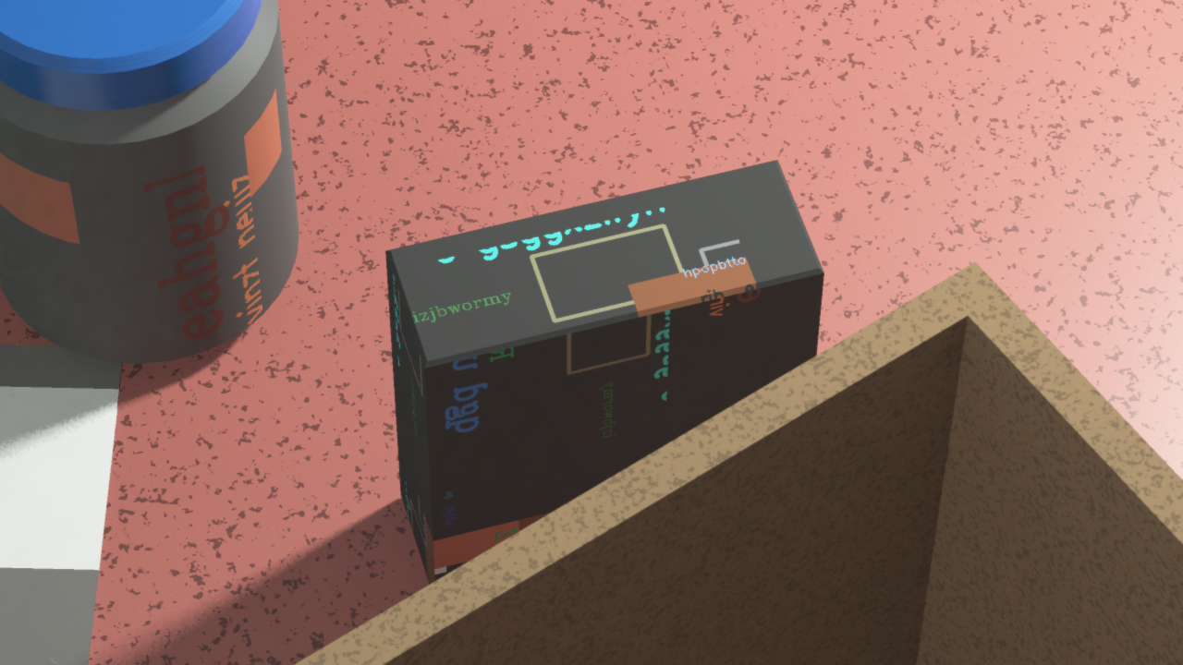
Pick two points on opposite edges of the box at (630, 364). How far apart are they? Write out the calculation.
Actual size ≈ 8.6 cm
Edges: (395, 420), (818, 321)
Size in the image = sqrt((818 - 395)^2 + (420 - 321)^2) = 434 px
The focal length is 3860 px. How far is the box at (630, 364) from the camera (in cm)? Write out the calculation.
Depth = focal length * actual size / size in the image = 3860 * 8.6 / 434 = 76.5 cm
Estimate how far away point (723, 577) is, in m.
0.547
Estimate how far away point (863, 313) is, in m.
0.807
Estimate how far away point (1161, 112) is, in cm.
83.9
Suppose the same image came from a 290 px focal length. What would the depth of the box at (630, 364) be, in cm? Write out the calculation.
Depth = focal length * actual size / size in the image = 290 * 8.6 / 434 = 5.7 cm
